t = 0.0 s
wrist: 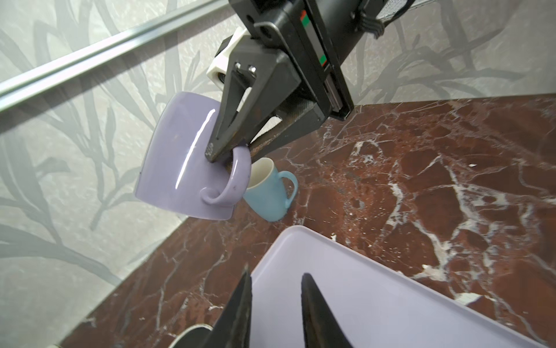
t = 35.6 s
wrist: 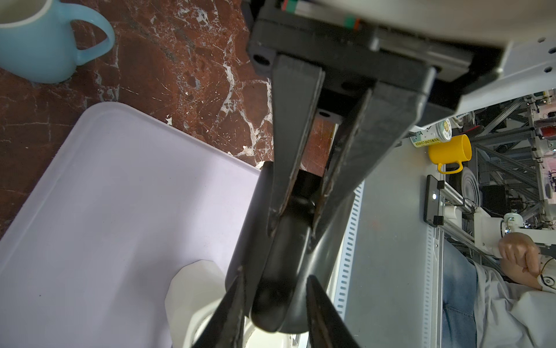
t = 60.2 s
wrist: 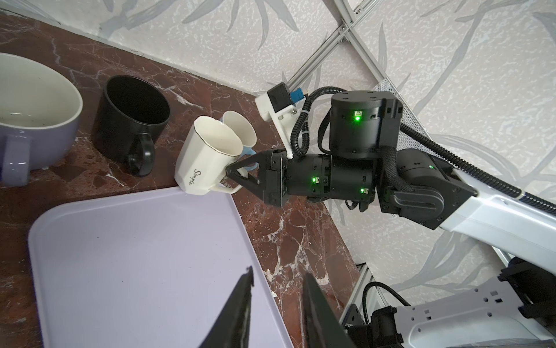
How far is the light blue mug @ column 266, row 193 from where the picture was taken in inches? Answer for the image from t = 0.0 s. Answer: The light blue mug @ column 266, row 193 sits about 14 inches away.
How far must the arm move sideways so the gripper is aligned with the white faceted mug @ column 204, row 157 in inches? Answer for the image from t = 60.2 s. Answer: That's 4 inches to the left.
